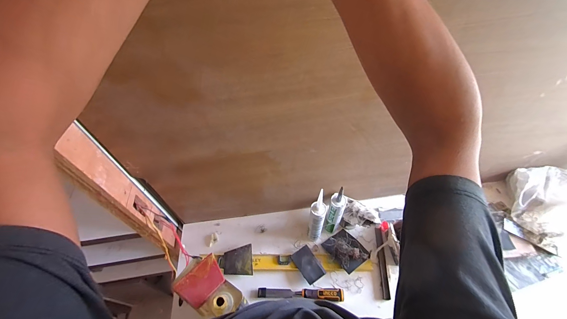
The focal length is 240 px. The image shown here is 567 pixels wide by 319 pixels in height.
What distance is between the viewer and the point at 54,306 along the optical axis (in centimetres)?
18.1

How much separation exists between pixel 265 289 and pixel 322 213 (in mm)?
313

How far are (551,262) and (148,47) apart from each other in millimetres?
1293

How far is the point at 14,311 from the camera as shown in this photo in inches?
6.43

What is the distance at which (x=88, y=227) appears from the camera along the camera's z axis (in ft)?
2.984

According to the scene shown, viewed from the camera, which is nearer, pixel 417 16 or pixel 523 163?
pixel 417 16

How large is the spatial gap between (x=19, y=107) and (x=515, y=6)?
0.722 m

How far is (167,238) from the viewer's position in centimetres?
85.2

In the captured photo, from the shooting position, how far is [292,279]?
79.6 centimetres

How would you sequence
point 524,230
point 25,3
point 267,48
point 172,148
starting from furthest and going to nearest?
point 524,230 → point 172,148 → point 267,48 → point 25,3

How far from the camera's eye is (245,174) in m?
0.727

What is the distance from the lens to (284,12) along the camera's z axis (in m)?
0.397

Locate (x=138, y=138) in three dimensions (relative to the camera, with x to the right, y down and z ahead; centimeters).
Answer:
(-34.7, -5.0, 57.7)

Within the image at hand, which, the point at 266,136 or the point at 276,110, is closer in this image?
the point at 276,110

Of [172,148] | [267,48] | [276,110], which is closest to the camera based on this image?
[267,48]

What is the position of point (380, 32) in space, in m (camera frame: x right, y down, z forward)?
(0.086, -0.113, 0.215)

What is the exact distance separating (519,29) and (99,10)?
0.691 m

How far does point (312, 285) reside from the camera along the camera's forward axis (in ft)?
2.570

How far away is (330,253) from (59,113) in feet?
2.607

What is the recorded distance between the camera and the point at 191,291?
1.866 ft

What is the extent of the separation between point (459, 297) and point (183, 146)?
594 mm

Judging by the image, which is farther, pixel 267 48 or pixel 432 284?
pixel 267 48

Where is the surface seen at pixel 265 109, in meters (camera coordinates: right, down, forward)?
(-0.042, -0.115, 0.554)
